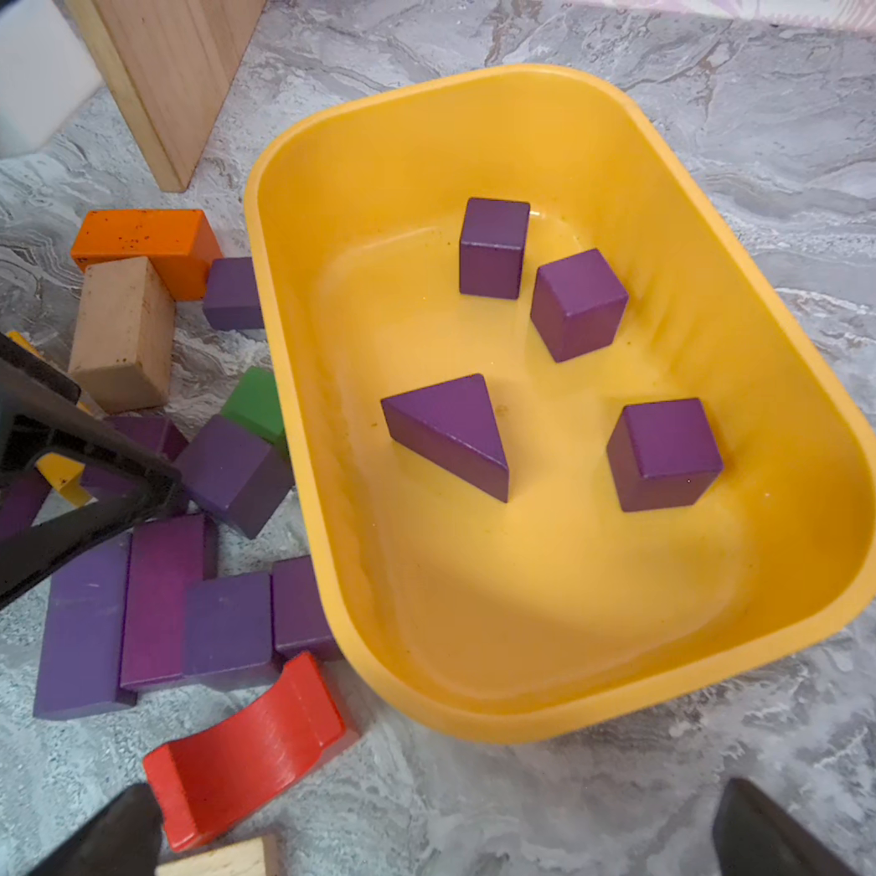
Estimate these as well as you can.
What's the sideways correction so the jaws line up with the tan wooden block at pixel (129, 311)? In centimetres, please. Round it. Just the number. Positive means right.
-13
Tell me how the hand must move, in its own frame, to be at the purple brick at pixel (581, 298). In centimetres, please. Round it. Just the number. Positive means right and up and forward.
[6, 5, 18]
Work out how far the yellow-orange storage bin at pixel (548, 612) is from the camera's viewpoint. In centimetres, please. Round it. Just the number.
21
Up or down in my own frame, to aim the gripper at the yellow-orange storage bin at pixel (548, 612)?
down
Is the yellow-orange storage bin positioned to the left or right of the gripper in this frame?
right
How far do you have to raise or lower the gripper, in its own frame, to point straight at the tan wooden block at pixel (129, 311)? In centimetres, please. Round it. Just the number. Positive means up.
4
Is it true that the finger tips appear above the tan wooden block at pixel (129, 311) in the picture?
no
